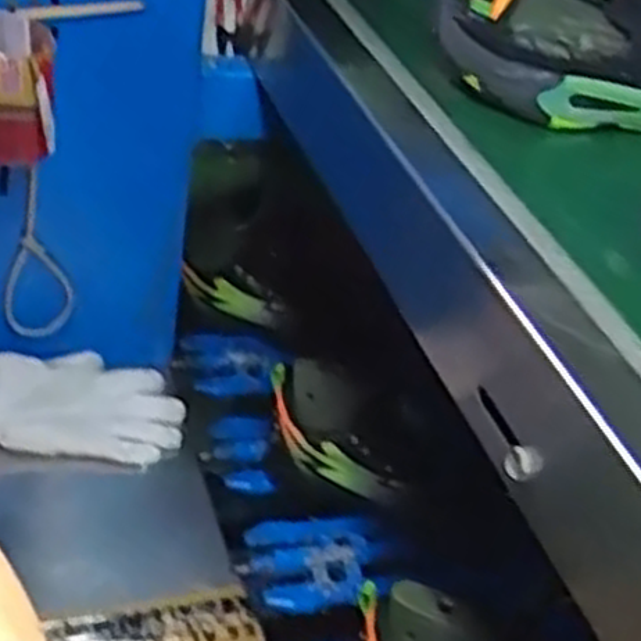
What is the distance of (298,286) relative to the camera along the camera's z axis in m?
1.052

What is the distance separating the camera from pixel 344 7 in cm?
77.8

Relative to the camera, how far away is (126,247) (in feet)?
3.096

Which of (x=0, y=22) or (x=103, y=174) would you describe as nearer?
(x=0, y=22)

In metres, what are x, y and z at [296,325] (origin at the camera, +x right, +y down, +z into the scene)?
(-0.025, 0.005, 1.069)

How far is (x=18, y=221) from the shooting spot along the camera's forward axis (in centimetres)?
86.1

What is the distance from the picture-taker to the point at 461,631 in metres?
0.678

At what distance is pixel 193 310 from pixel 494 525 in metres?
0.413

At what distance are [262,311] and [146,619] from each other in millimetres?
409

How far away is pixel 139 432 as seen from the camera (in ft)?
2.927

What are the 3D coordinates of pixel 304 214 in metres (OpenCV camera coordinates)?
(-0.016, -0.105, 1.010)

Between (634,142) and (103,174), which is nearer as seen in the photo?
(634,142)

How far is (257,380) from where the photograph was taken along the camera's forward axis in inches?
41.26

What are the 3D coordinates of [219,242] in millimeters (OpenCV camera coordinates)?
(-105, -81, 1067)

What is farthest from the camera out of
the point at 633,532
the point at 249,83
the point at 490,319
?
the point at 249,83

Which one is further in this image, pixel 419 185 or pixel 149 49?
pixel 149 49

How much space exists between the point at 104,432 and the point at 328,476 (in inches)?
7.82

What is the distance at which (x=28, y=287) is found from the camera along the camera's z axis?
35.46 inches

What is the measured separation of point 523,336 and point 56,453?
0.513m

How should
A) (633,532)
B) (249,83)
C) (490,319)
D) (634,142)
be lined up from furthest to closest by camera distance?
(249,83) > (634,142) > (490,319) > (633,532)

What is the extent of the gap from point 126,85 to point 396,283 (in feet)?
1.212

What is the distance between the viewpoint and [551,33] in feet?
2.384

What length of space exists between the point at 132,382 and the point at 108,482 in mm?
118
